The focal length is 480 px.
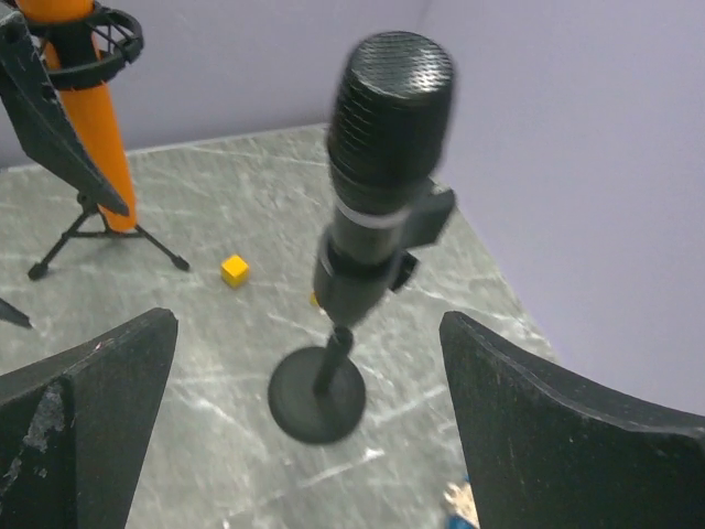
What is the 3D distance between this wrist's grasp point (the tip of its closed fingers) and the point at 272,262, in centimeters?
48.6

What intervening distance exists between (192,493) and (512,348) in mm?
443

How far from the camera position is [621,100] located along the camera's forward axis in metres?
0.501

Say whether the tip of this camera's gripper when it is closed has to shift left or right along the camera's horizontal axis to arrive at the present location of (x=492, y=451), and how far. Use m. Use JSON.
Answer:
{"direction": "right", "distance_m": 0.045}

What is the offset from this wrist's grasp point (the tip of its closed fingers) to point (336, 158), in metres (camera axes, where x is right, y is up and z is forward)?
(0.009, 0.057, 0.028)

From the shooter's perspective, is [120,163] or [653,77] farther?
[653,77]

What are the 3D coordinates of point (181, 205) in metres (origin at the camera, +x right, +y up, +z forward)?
(-0.238, 0.082, 0.647)

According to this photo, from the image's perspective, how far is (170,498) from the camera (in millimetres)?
449

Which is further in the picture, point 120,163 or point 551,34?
point 551,34

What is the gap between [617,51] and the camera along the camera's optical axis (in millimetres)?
494

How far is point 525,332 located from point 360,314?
0.437 metres

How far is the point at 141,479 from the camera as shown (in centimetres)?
45.2

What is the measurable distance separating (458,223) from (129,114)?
1.691ft

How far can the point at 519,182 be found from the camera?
64.8 centimetres

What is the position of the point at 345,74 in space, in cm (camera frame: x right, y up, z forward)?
(-0.3, 6.2, 15.5)

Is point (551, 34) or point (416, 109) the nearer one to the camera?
point (416, 109)

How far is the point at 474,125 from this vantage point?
0.702 m

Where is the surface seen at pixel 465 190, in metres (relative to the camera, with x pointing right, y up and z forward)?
(0.173, 0.115, 0.750)

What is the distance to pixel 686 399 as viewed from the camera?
1.653 ft

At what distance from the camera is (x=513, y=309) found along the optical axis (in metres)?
0.668

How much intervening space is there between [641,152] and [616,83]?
7.7cm

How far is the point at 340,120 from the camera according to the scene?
0.535ft

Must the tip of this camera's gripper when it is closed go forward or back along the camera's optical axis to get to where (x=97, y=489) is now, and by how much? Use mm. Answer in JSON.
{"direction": "back", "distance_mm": 51}

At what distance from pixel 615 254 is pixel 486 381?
1.661ft

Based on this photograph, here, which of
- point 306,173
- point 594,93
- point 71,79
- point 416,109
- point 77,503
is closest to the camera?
point 77,503

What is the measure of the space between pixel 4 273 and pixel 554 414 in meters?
0.637

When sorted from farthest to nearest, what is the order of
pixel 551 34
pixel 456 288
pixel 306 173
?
1. pixel 306 173
2. pixel 456 288
3. pixel 551 34
